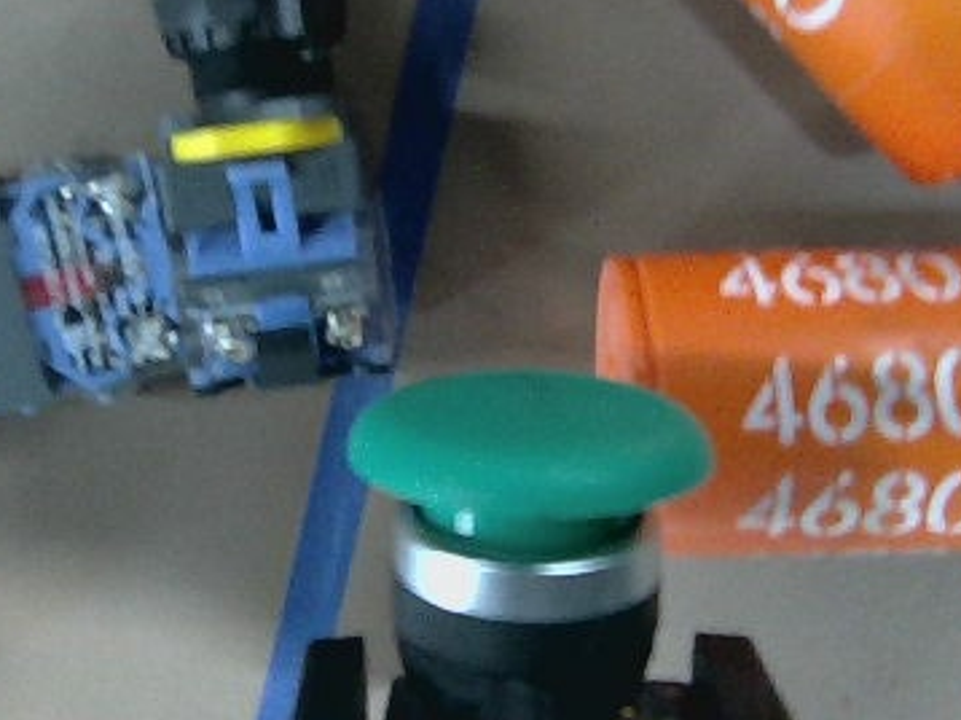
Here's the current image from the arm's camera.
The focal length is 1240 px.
<question>What distance separates the orange cylinder @ (895, 398) from the camera? Report lengths in millimeters. Just the number.</question>
<answer>168</answer>
<question>What does the green button @ (524, 463) measure lengthwise? Report lengths in millimeters. Just the number.</question>
<answer>37</answer>
<question>At what distance from the camera does the green button @ (524, 463) appear? Report lengths in millimeters. Just the number.</question>
<answer>124</answer>
<question>The orange cylinder @ (895, 398) and the green button @ (524, 463): distance? Report lengths in millimeters. Just the number.</question>
<answer>69</answer>
